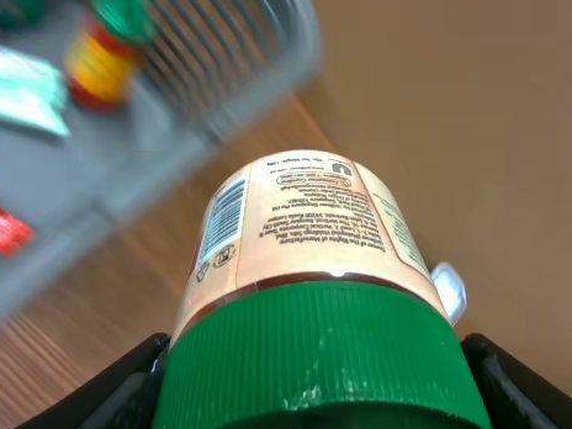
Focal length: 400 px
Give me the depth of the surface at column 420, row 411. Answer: Roughly 6.0 centimeters
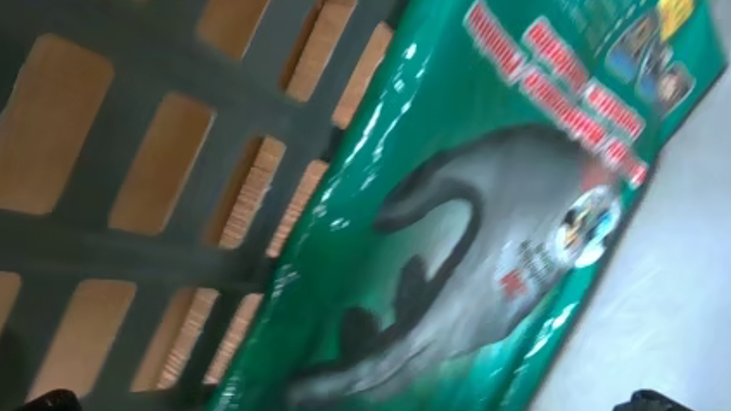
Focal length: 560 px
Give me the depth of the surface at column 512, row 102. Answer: Roughly 15.2 centimeters
